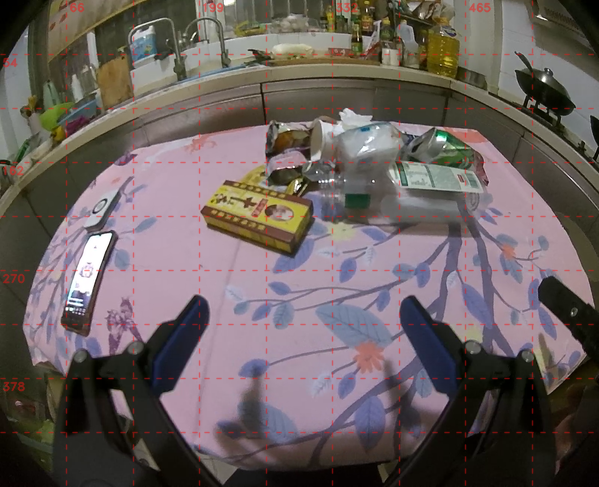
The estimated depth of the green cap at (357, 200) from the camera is 236 millimeters.
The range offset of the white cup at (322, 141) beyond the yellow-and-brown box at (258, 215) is 46 millimeters.
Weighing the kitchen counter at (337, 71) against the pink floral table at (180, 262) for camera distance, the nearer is the pink floral table.
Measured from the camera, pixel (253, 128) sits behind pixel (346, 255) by 257 millimeters.
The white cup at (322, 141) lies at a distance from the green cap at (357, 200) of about 106 millimeters.
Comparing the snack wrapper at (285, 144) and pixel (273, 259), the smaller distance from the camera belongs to pixel (273, 259).
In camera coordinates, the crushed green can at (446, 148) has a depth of 216 millimeters.
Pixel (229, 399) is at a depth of 149 millimeters.
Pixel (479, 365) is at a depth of 53 millimeters.
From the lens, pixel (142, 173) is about 399 millimeters away.
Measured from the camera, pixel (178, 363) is 72 millimeters away.
